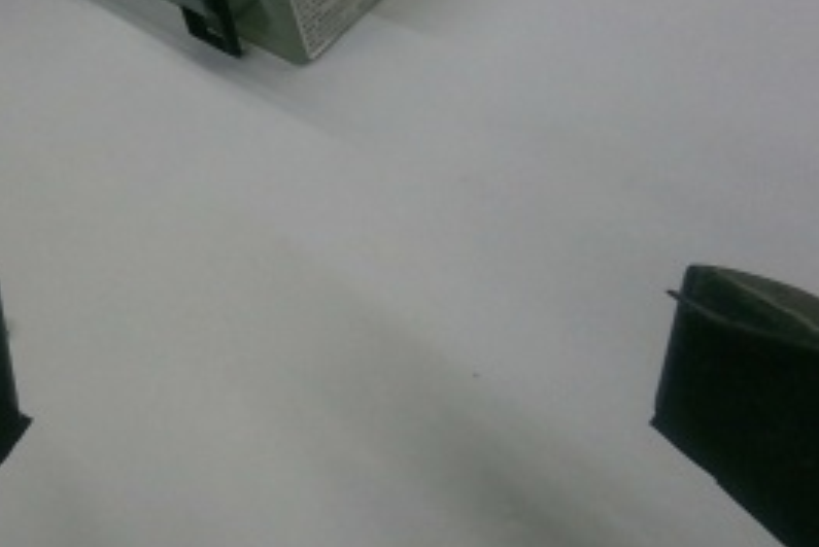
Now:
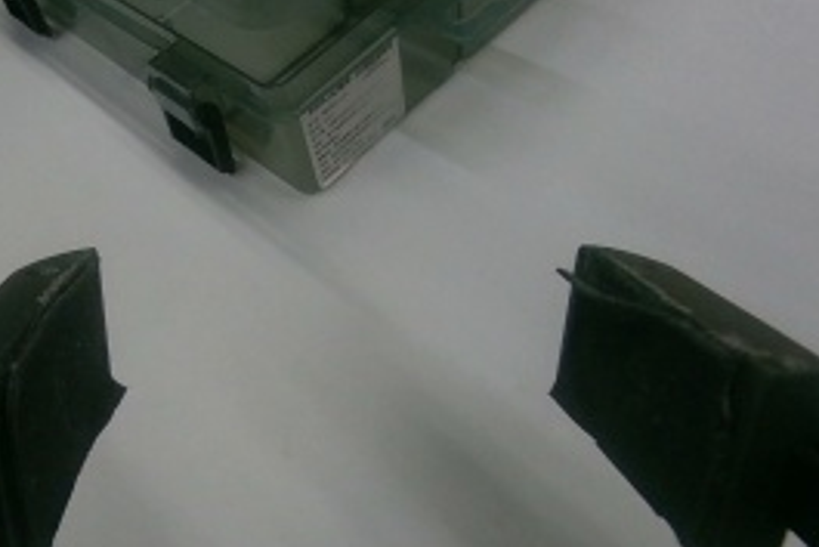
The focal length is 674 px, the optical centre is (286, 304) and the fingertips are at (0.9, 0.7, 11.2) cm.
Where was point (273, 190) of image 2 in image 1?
[272, 65]
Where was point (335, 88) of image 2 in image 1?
out of view
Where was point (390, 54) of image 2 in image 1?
out of view
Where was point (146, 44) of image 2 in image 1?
out of view
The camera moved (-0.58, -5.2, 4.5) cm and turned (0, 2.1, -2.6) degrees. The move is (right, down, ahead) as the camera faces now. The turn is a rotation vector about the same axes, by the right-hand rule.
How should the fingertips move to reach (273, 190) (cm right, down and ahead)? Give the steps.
Same point in image 1: (272, 65)
Lens distortion: small
Corrected for the turn = (272, 65) rotated by (0, -2.1, 2.6) degrees = (258, 64)
Shift in y = 64 − 190 = -126 px
Pixels from centre = 64 − 304 = -240 px
Depth = (focal length × move down − pixels from centre × move ahead) ÷ shift = (674 × (-5.2) − (-240) × 4.5) ÷ (-126) = (-3504.8 − (-1080)) ÷ (-126) = -2424.8 ÷ (-126) = 19.2 cm
Right of the camera = (x − centre x) × depth ÷ focal length = (273 − 286) × 19.2 ÷ 674 = -0.4 cm
Down from the camera = (y − centre y) × depth ÷ focal length = (190 − 304) × 19.2 ÷ 674 = -3.2 cm
Offset = (right, down, depth) − fingertips = (-0.4, -3.2, 19.2) − (0.9, 0.7, 11.2) = (-1.3, -3.9, 8.0) cm
If I closed now, would that point be between the fingertips? no
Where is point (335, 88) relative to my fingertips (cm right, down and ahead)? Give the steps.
Same point in image 1: out of view, so can't triangulate
Depth ≈ 16.4 cm
Right of the camera = (x − centre x) × depth ÷ focal length = (335 − 286) × 16.4 ÷ 674 = 1.2 cm
Down from the camera = (y − centre y) × depth ÷ focal length = (88 − 304) × 16.4 ÷ 674 = -5.3 cm
Offset = (right, down, depth) − fingertips = (1.2, -5.3, 16.4) − (0.9, 0.7, 11.2) = (0.3, -6.0, 5.2) cm
If I closed now, would that point be between the fingertips? no
